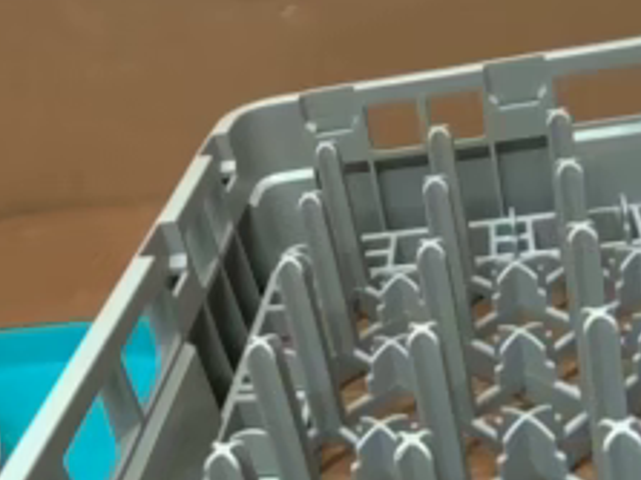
(1) What depth does the camera see the spot at (x=99, y=107) at (cm)?
Solution: 64.8
(2) Which is at a greater distance from the camera, the spot at (x=360, y=50) or the spot at (x=268, y=360)?
Solution: spot at (x=360, y=50)
(3) How far into the scene is the spot at (x=225, y=107), counting from the camera (cm)?
Solution: 62.9
(4) Which one's further back, the spot at (x=587, y=211) or the spot at (x=47, y=90)?
Solution: spot at (x=47, y=90)
(5) Camera distance of the spot at (x=64, y=285) (cm)?
Solution: 58.2
(6) Give an estimate of the distance between the spot at (x=268, y=360) and the spot at (x=587, y=211). [cm]
Solution: 21.7
